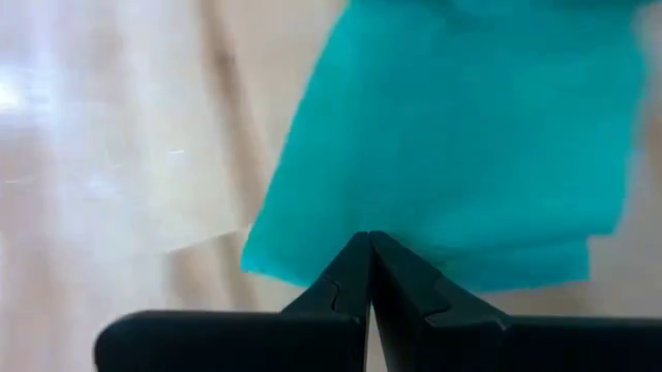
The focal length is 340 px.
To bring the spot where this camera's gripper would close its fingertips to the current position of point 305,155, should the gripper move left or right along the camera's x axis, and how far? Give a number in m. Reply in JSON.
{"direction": "left", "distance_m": 0.020}

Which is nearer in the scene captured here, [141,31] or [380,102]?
[380,102]

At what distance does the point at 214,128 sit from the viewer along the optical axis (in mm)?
128

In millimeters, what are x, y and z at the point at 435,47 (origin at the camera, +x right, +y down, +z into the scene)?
(36, -49, 116)

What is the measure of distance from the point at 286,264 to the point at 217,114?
6.3 cm

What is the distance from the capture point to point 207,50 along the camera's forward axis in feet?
0.441

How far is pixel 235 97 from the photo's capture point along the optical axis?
0.423ft

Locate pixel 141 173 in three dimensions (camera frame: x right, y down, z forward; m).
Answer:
(-0.075, -0.006, 0.130)

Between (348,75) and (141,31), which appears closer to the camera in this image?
(348,75)

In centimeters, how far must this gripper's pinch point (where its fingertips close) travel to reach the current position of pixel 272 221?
3.3

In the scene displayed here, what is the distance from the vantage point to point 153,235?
0.410 ft

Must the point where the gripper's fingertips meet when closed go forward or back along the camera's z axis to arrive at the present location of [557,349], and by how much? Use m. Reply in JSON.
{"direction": "back", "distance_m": 0.074}

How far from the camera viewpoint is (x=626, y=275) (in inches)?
3.91

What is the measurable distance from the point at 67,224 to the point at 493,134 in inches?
6.40

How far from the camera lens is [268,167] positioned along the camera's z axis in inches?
4.81

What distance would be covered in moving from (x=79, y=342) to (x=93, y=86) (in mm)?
102

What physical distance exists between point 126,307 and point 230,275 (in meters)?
0.042

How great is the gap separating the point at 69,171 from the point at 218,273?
7.8 cm

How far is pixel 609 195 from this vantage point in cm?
10.2

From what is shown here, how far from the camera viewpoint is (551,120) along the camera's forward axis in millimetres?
107

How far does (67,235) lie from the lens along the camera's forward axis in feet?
0.429

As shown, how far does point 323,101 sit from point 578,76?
3.32 inches

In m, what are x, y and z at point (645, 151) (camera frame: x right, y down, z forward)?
(0.098, -0.012, 0.103)

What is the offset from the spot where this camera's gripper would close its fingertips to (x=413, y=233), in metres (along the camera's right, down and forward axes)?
(0.016, -0.005, 0.001)
